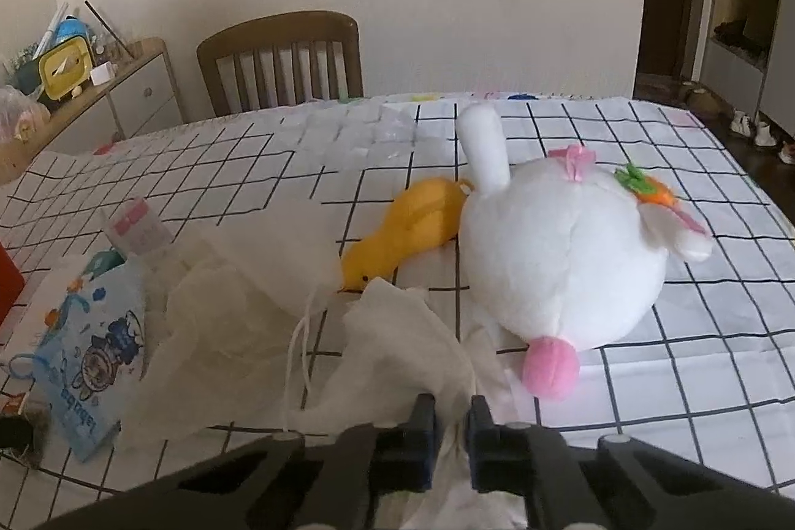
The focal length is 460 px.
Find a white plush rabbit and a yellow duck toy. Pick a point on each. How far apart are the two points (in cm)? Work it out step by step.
White plush rabbit: at (562, 252), depth: about 18.9 cm
Yellow duck toy: at (423, 216), depth: about 27.8 cm
Offset across the image: about 7.2 cm
Depth offset = 27.8 - 18.9 = 8.9 cm
Straight-line distance = sqrt(offset across the image^2 + depth offset^2) = sqrt(7.2^2 + 8.9^2) = 11.4 cm
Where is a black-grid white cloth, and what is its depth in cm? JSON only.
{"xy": [753, 371], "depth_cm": 21.3}
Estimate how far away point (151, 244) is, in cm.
30.0
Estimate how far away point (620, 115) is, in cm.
43.4
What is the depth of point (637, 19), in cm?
98.7
